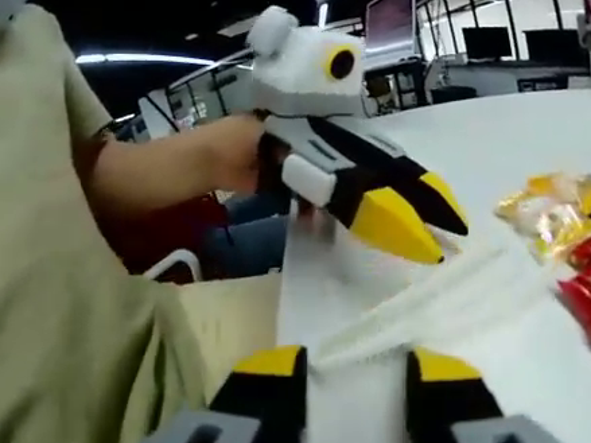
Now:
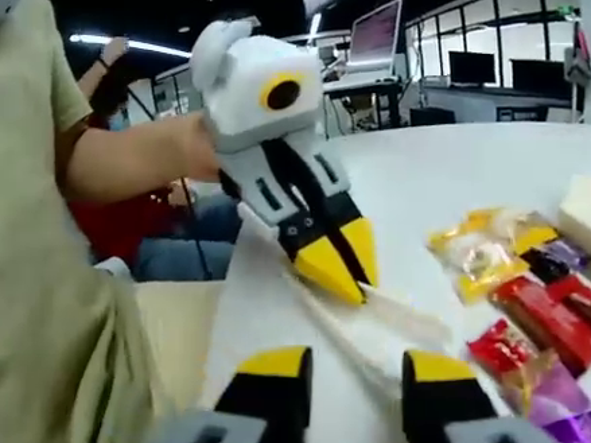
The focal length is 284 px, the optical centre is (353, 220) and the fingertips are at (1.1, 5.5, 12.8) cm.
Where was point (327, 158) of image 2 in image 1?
[373, 132]
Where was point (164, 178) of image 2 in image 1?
[201, 185]
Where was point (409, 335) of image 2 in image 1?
[494, 298]
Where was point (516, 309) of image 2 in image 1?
out of view
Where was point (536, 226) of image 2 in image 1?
out of view
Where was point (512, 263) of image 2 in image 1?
[582, 223]
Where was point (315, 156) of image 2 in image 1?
[364, 130]
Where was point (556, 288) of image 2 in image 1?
out of view
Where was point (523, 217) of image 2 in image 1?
[582, 179]
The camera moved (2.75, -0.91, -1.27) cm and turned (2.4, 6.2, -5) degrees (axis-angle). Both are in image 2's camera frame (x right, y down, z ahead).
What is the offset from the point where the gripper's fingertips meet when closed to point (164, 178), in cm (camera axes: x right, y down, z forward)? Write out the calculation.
Same point in image 1: (201, 185)
Lens distortion: too large to triangulate
Depth: about 23.3 cm
Right of the camera: about -18.7 cm
Down from the camera: about -4.2 cm
From the fingertips = (right, down, depth) - fingertips = (-18.7, -4.2, 23.3) - (1.1, 5.5, 12.8) = (-19.8, -9.7, 10.5) cm
Would closing now pinch that exact spot? no
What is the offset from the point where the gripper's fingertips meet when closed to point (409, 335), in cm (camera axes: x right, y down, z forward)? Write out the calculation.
Same point in image 1: (494, 298)
Lens distortion: too large to triangulate
Depth: about 15.0 cm
Right of the camera: about 3.2 cm
Down from the camera: about 6.6 cm
From the fingertips = (right, down, depth) - fingertips = (3.2, 6.6, 15.0) - (1.1, 5.5, 12.8) = (2.1, 1.1, 2.2) cm
Would closing now pinch that exact spot? no
